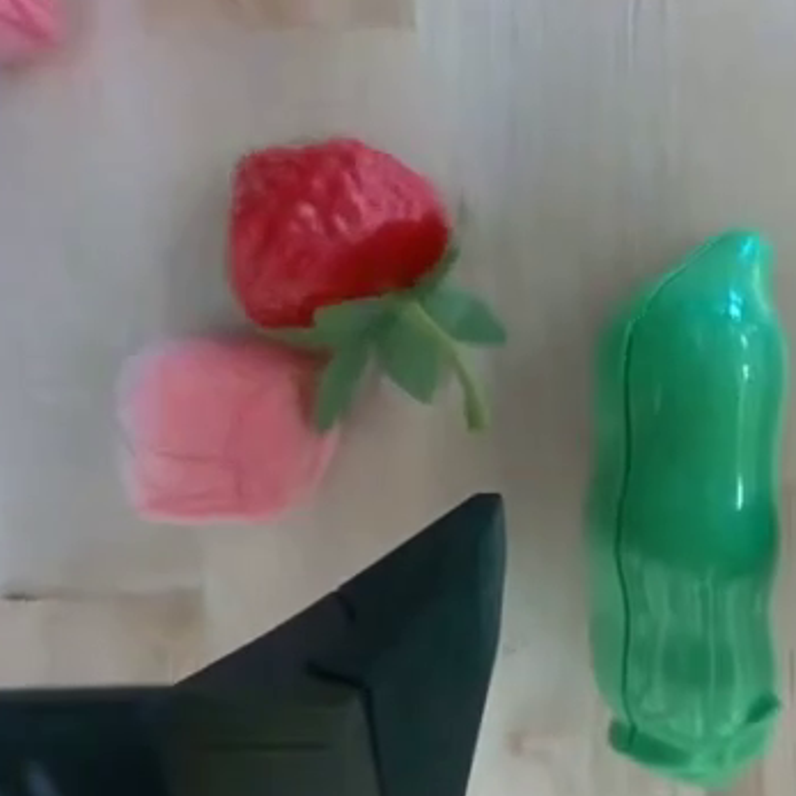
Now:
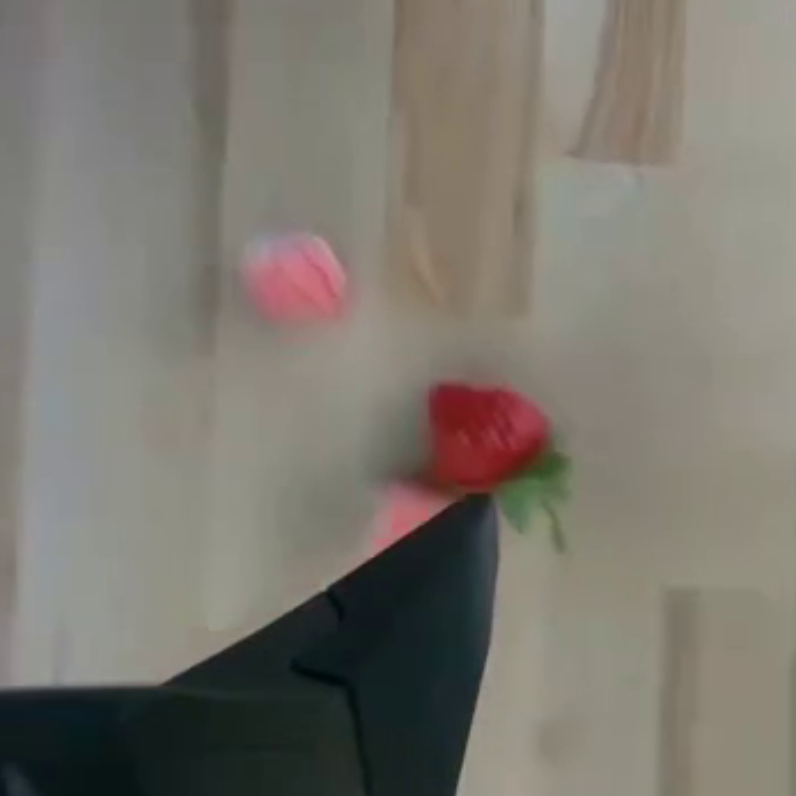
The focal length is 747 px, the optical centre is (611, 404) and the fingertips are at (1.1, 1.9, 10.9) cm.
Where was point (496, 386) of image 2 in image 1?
[364, 147]
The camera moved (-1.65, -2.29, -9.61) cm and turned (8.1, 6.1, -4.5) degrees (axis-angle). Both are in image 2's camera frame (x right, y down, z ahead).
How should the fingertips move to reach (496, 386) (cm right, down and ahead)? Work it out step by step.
Same point in image 1: (364, 147)
Lens distortion: small
Corrected for the turn = (364, 147) rotated by (-8.1, -6.1, 4.5) degrees = (301, 231)
Shift in x = 301 − 496 = -195 px
Pixels from centre = 301 − 611 = -310 px
Depth = (focal length × move right − pixels from centre × move ahead) ÷ shift = (747 × (-1.65) − (-310) × (-9.61)) ÷ (-195) = (-1232.55 − 2979.1) ÷ (-195) = -4211.65 ÷ (-195) = 21.6 cm
Right of the camera = (x − centre x) × depth ÷ focal length = (496 − 611) × 21.6 ÷ 747 = -3.3 cm
Down from the camera = (y − centre y) × depth ÷ focal length = (386 − 404) × 21.6 ÷ 747 = -0.5 cm
Offset = (right, down, depth) − fingertips = (-3.3, -0.5, 21.6) − (1.1, 1.9, 10.9) = (-4.4, -2.4, 10.7) cm
If I closed now, would that point be between the fingertips? no
